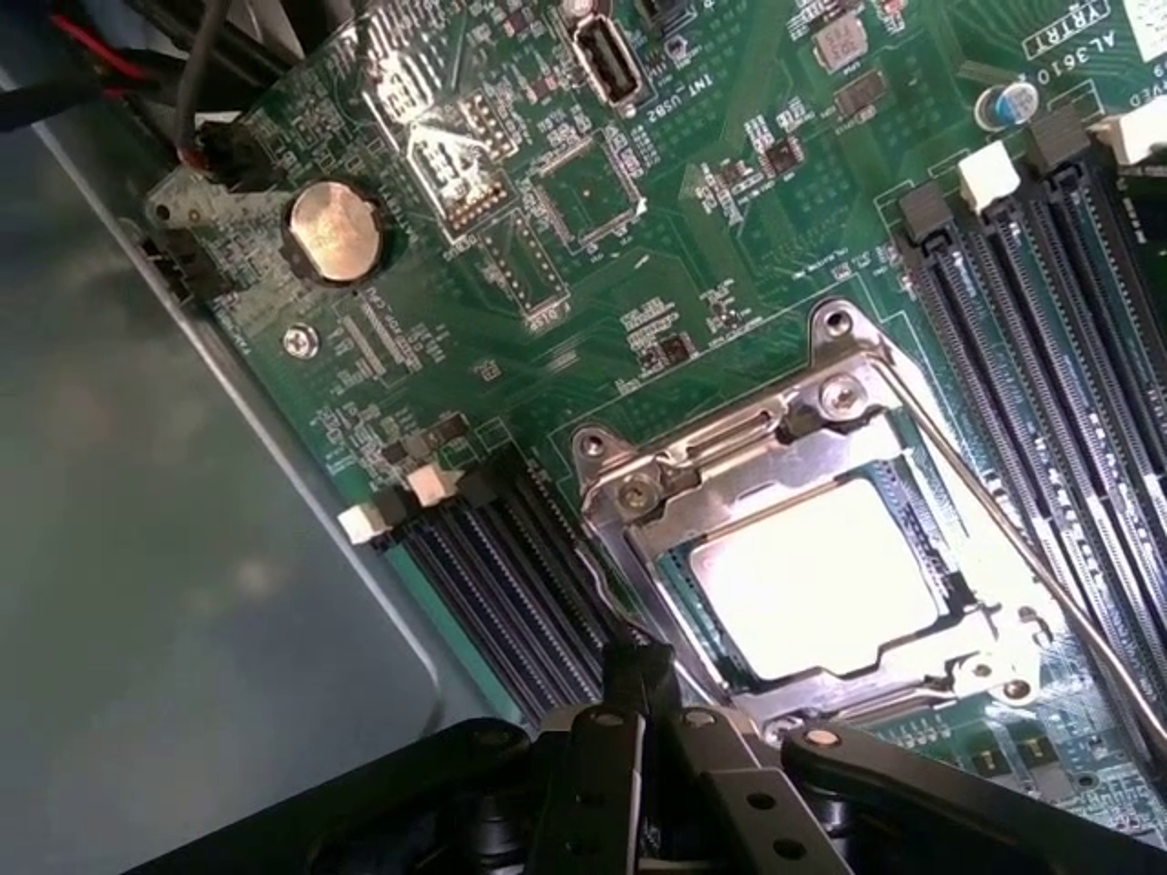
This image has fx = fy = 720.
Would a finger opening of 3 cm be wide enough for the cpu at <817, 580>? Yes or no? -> No.
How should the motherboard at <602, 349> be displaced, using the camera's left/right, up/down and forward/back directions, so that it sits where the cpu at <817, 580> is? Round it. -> 5 cm right; 5 cm down; 0 cm forward.
